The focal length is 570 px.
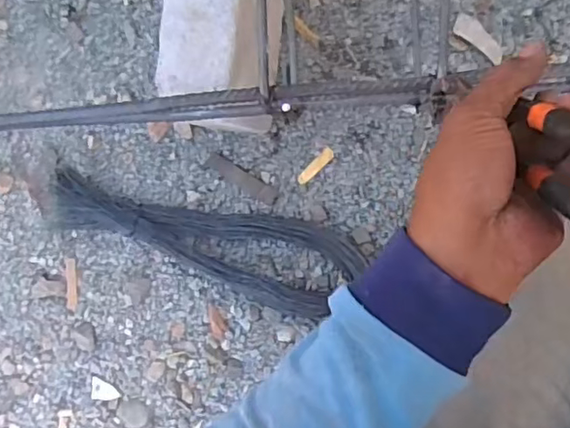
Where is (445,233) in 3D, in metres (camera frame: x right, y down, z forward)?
(0.077, 0.009, 0.275)

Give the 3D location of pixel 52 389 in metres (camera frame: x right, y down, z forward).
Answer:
(-0.323, 0.243, 0.783)

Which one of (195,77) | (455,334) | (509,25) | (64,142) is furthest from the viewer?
(64,142)

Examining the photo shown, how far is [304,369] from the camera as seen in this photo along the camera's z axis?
0.987 ft

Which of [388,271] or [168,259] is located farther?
[168,259]

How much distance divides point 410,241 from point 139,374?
58.2cm

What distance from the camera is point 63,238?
0.777 metres

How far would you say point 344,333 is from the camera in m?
0.287

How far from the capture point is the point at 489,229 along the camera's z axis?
273 mm

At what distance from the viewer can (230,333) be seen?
0.741m

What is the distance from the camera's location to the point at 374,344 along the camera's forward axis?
27.7 cm

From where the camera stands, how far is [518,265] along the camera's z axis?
0.905 ft

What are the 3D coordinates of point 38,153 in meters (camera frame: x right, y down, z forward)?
(-0.334, -0.082, 0.765)

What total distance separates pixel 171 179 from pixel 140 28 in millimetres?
196

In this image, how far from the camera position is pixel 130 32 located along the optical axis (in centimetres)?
73.1

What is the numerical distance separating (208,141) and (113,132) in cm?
13.0

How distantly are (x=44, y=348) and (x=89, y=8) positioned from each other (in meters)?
0.466

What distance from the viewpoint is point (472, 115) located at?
0.953ft

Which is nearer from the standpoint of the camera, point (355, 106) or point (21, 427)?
point (355, 106)

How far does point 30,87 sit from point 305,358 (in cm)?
63.0

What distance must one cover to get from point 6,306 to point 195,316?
10.80 inches

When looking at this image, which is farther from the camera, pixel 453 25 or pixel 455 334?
pixel 453 25

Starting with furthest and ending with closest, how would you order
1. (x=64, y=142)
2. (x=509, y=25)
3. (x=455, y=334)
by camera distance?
1. (x=64, y=142)
2. (x=509, y=25)
3. (x=455, y=334)
